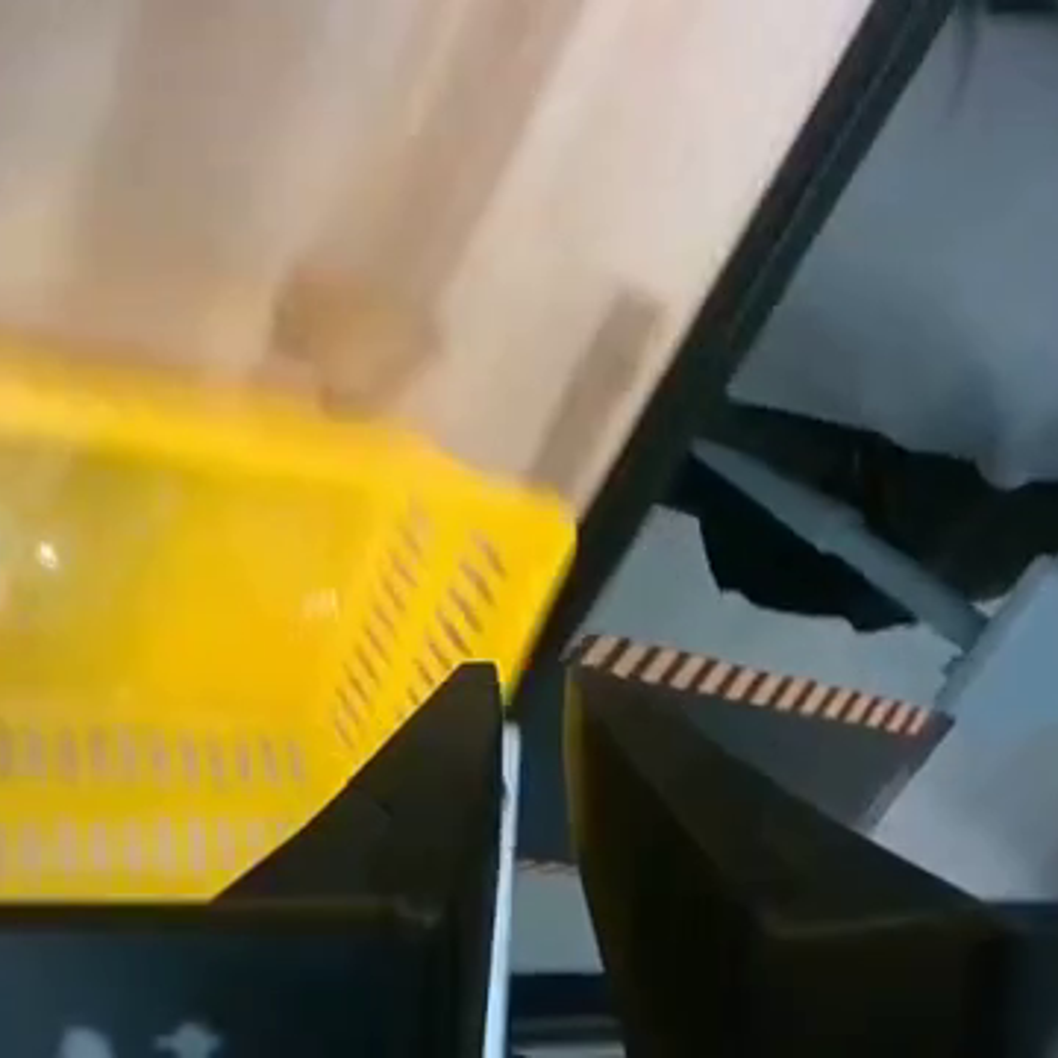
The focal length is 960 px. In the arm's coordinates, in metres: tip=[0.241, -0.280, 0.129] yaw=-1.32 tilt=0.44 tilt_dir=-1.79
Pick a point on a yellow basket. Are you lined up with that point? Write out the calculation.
Yellow basket: pixel (13, 615)
Spot straight below the gripper: (266, 342)
Offset right in the image ≈ -0.068 m
Offset up in the image ≈ -0.065 m
Image right, in the arm's axes = (cos(yaw), sin(yaw)) = (cos(-1.32), sin(-1.32)) = (0.248, -0.969)
Image up, in the arm's axes = (-sin(yaw), cos(yaw)) = (0.969, 0.248)
Move = offset right × image right + offset up × image up = -0.068 × (0.248, -0.969) + (-0.065) × (0.969, 0.248) = (-0.080, 0.050) m
Goal = tip + move = (0.241, -0.280) + (-0.080, 0.050) = (0.161, -0.230) m
Distance to move = √((-0.080)² + 0.050²) = 0.094 m
Lined up (within 0.02 m)? 0.094 ≥ 0.02, so no
